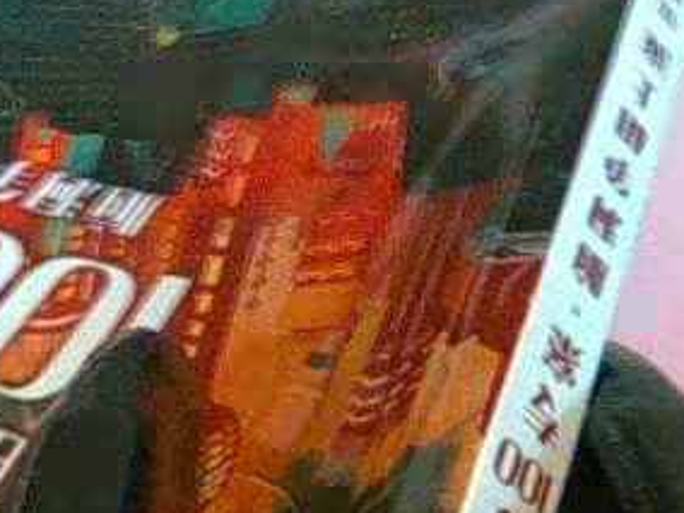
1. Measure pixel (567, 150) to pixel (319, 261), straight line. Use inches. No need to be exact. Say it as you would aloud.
Two inches
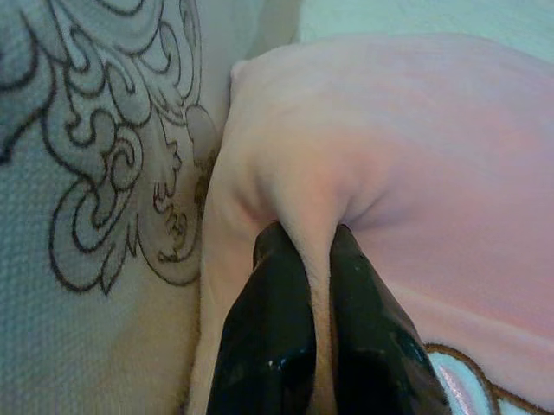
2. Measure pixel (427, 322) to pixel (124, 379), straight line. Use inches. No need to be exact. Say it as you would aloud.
Three inches
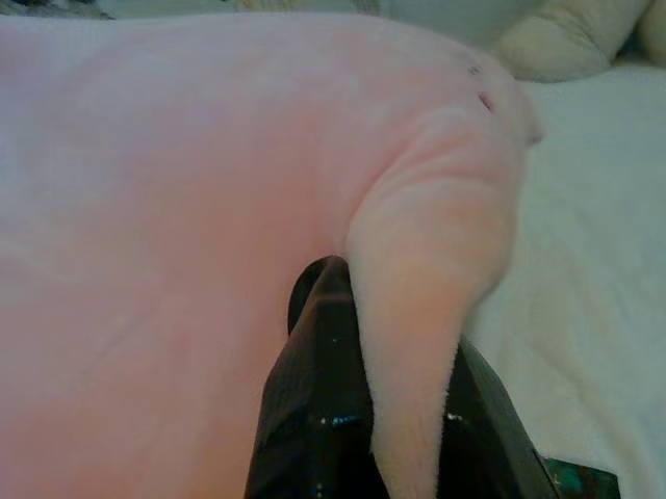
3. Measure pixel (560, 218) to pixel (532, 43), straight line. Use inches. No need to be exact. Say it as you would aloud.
Twenty-four inches
